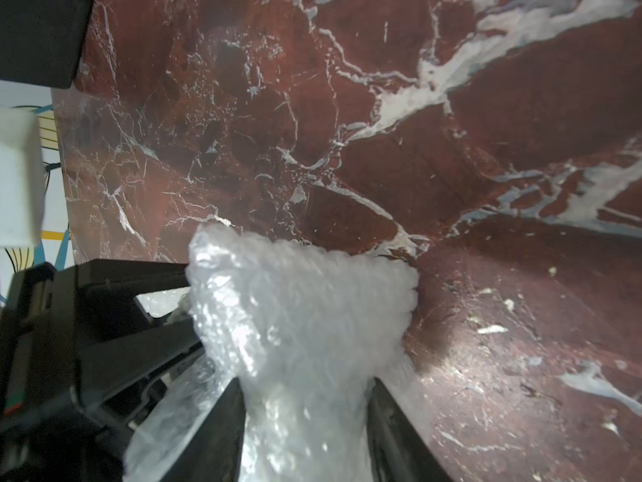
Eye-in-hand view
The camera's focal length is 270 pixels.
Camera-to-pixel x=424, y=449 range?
2.6 in

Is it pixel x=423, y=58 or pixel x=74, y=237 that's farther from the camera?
pixel x=74, y=237

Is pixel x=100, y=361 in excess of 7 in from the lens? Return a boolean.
false

